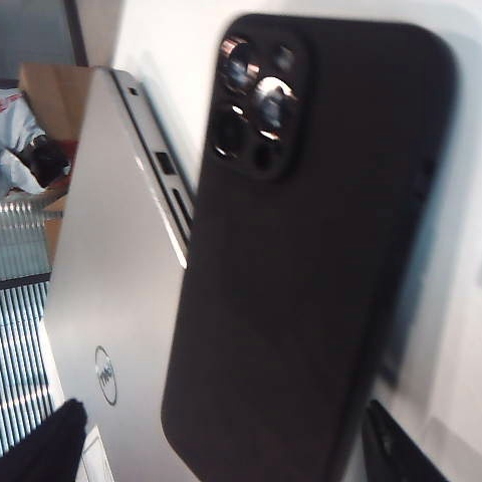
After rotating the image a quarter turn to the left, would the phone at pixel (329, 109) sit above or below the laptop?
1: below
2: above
2
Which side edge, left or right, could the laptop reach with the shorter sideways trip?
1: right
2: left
2
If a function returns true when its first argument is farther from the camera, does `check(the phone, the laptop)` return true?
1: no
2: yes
1
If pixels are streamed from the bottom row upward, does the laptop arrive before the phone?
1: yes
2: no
1
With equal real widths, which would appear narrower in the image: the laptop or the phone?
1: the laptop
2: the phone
1
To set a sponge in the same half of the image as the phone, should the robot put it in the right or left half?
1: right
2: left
1
